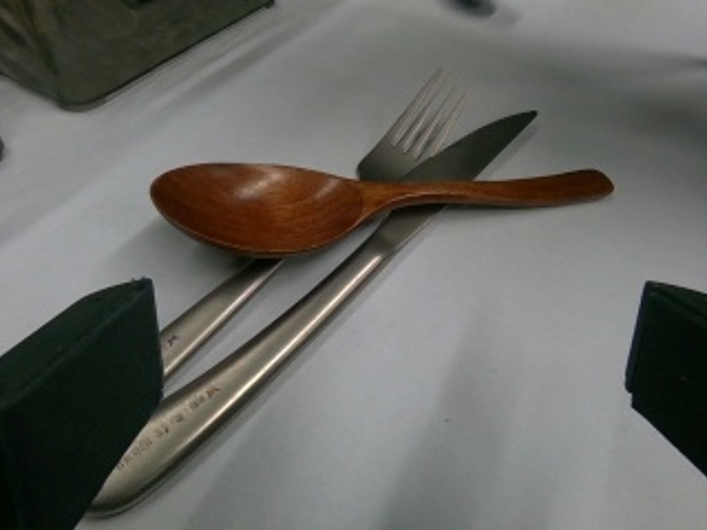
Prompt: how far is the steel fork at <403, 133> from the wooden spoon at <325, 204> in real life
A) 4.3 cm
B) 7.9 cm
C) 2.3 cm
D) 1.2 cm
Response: B

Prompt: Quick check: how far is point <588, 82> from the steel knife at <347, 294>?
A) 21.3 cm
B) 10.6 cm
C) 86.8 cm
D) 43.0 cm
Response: A

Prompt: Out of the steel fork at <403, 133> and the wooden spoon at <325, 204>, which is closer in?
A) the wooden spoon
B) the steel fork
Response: A

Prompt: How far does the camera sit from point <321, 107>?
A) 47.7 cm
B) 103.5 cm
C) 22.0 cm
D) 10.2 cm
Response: C

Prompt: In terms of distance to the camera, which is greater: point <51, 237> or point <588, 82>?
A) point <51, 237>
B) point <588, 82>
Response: B

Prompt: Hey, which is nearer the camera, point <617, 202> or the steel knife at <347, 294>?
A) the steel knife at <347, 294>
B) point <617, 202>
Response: A

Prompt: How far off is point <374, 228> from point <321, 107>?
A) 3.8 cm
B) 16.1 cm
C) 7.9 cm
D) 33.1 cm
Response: C

